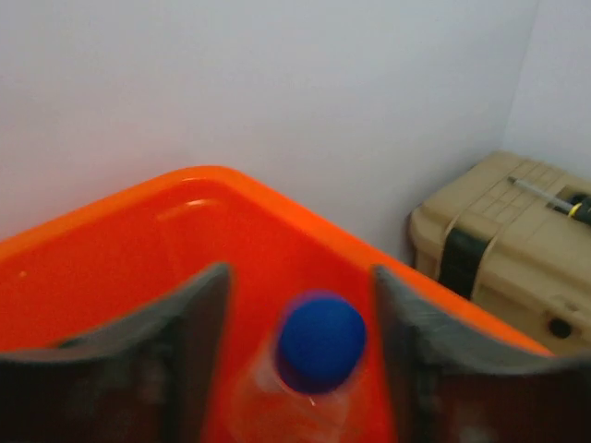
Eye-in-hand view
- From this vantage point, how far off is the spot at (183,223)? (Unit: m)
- 0.31 m
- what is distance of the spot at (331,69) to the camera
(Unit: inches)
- 15 in
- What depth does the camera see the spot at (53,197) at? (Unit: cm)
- 28 cm
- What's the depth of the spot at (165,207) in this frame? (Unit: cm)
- 30 cm
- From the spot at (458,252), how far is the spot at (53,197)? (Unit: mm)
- 432 mm
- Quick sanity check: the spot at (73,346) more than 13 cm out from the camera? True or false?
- False
